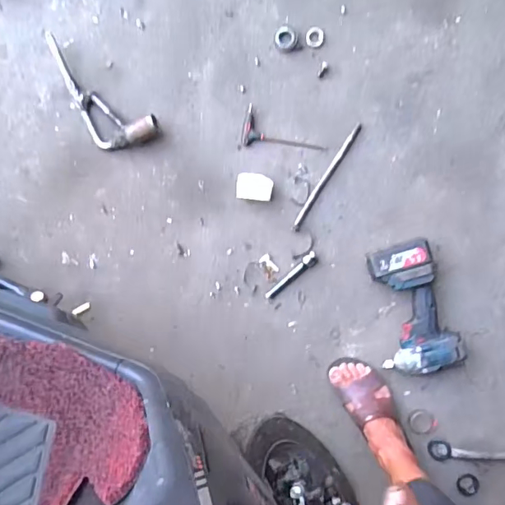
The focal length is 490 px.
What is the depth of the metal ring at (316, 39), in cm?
95.4
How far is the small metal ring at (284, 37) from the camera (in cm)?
95.0
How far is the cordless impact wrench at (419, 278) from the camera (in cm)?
89.8
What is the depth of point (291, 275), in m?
0.940
